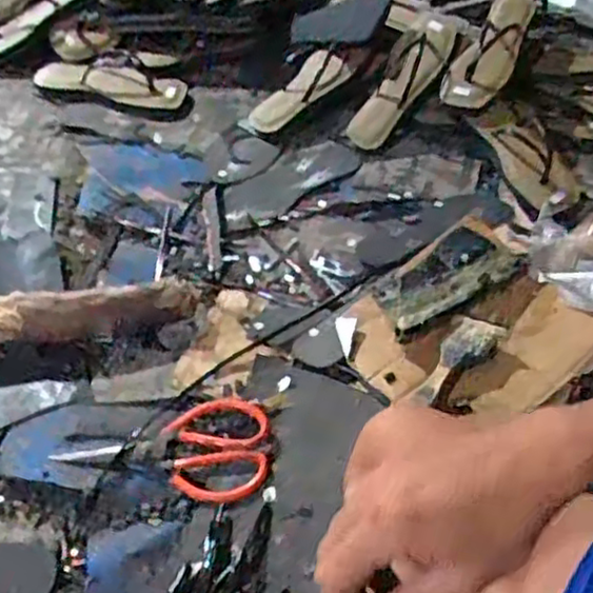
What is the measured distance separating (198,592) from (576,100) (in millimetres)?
859

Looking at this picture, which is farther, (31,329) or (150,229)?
(150,229)

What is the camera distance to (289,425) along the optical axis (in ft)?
2.458

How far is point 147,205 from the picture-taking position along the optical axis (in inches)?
40.02

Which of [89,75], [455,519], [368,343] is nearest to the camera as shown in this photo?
[455,519]

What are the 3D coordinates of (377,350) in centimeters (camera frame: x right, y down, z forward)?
(7.7, 5.1, 68.8)

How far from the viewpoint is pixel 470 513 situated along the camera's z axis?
30.4 centimetres

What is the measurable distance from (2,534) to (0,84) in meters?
0.808

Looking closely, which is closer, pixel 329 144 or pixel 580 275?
pixel 580 275

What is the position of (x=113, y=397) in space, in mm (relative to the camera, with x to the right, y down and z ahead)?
(-194, 110, 811)

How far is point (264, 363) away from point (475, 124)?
0.480 metres

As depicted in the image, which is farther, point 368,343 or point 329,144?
point 329,144

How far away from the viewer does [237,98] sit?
120.6cm

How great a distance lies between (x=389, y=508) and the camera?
31.1 centimetres

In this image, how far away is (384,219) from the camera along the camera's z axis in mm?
1008

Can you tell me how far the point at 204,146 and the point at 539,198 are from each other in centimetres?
49.2

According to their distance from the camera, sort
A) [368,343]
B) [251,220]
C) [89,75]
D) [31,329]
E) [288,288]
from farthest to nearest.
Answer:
[89,75] → [251,220] → [288,288] → [31,329] → [368,343]

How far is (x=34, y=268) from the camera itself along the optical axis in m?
0.958

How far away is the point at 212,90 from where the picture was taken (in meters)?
1.217

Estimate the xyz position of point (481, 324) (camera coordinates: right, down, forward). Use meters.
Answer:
(0.176, 0.027, 0.686)

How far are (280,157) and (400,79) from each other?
0.206 metres

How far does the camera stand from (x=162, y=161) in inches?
43.61

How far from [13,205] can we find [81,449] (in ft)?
1.365
